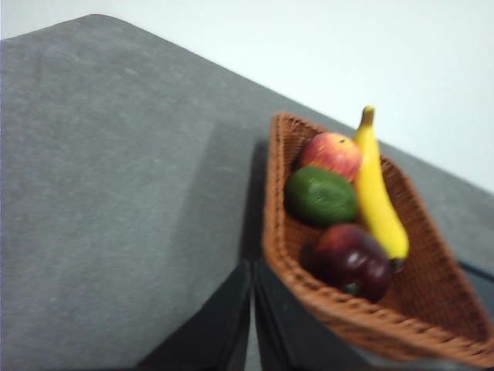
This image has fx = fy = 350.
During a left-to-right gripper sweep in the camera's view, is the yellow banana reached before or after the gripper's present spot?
After

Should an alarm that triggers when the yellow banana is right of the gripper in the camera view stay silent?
No

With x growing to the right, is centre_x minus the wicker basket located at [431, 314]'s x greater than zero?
No

